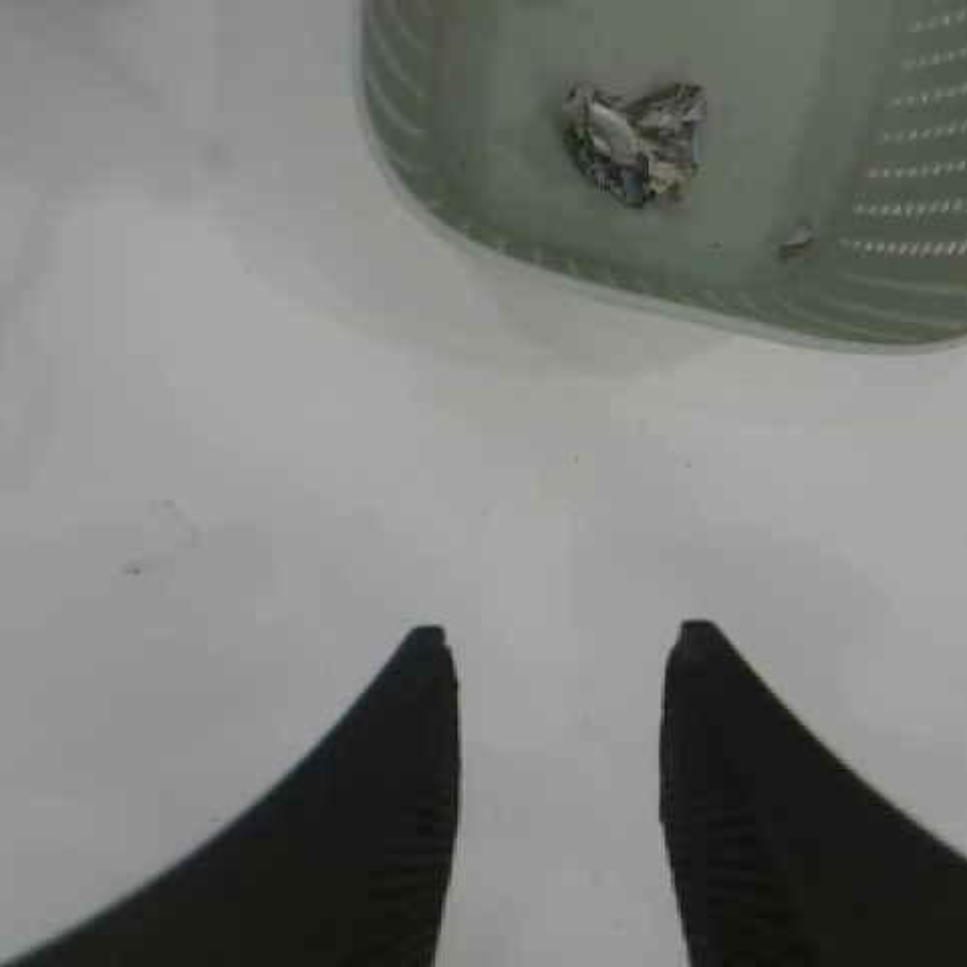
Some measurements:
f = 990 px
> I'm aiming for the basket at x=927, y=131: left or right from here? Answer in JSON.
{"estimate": "right"}
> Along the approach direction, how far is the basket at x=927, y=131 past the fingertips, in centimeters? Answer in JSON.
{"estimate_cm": 17.2}
